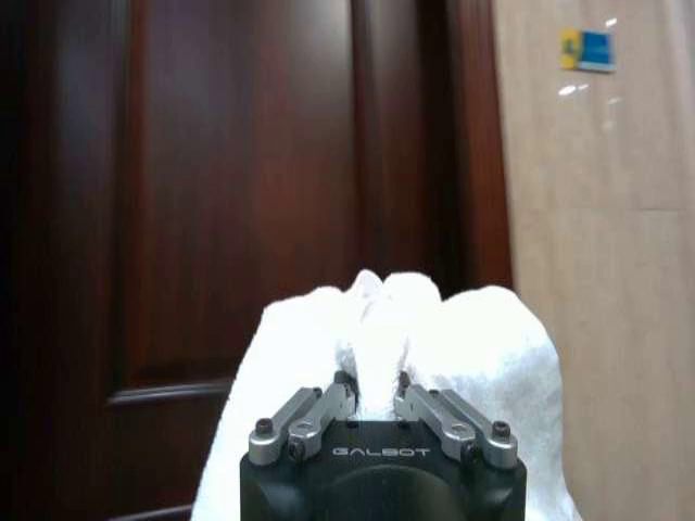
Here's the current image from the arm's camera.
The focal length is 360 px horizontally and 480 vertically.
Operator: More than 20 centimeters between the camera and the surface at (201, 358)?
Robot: yes
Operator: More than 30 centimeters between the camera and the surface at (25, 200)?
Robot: yes
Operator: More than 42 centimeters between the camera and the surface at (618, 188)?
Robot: yes
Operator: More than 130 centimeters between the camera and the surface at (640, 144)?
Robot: no
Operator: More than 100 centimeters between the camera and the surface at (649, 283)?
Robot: no
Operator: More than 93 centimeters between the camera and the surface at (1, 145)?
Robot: no
